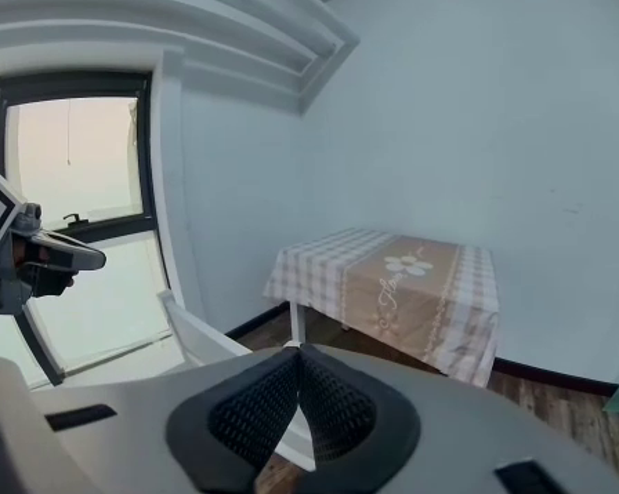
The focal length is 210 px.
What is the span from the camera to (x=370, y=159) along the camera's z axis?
1212mm

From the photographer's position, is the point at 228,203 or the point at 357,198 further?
the point at 357,198

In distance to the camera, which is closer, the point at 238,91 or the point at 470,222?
the point at 470,222

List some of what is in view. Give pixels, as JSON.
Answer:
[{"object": "chair", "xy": [194, 334]}]

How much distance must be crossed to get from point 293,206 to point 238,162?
0.54 metres

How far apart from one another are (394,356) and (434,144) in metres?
1.27

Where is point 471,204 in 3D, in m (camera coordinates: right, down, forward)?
(0.836, -0.211, 0.915)

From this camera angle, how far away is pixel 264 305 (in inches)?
59.64

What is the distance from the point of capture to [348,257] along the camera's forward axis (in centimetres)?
81.1

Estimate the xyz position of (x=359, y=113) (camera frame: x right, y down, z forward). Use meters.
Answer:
(0.325, -0.844, 1.174)

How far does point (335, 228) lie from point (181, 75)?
1316 mm

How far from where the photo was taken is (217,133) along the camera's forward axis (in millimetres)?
1016

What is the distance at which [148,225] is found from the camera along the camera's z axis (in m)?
1.04

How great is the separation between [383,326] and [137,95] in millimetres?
1632

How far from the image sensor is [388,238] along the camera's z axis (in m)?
1.08

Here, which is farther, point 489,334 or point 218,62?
point 218,62

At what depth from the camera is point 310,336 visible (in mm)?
1435

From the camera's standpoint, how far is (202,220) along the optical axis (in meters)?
1.05
